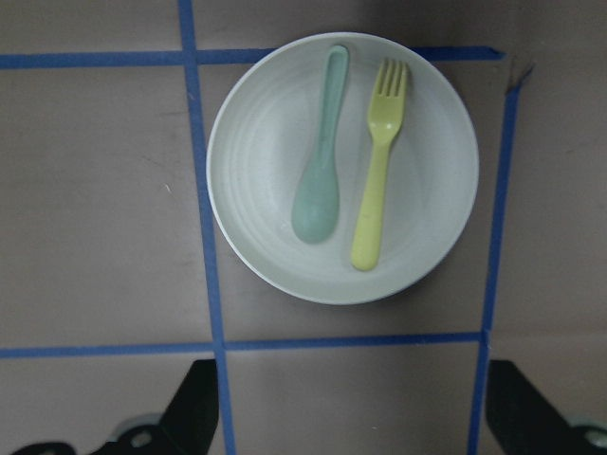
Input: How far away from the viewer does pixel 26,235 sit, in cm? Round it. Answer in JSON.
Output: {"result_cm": 36}
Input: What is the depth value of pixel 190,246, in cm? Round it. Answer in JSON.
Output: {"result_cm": 37}
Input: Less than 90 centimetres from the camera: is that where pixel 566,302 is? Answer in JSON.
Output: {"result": true}
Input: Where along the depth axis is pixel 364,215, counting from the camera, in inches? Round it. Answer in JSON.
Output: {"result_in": 14}
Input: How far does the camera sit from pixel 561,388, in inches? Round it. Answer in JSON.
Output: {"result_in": 17}
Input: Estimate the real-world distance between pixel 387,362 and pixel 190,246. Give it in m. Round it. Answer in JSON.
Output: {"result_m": 0.21}
